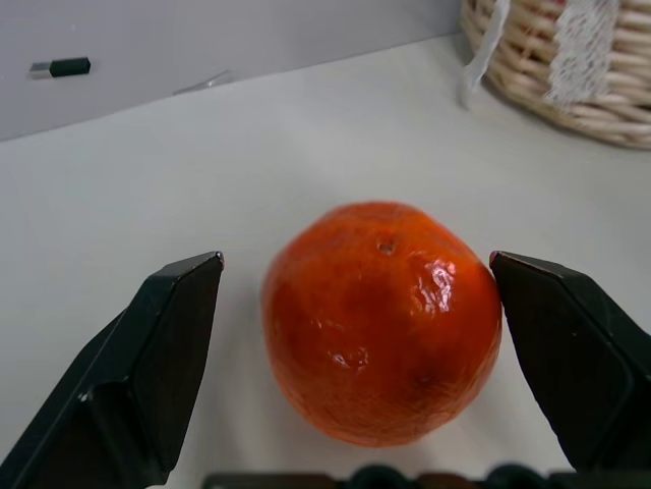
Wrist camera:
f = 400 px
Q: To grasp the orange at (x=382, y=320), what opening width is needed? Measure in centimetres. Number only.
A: 6.2
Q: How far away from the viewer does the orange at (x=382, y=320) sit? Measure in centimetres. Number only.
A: 8.8
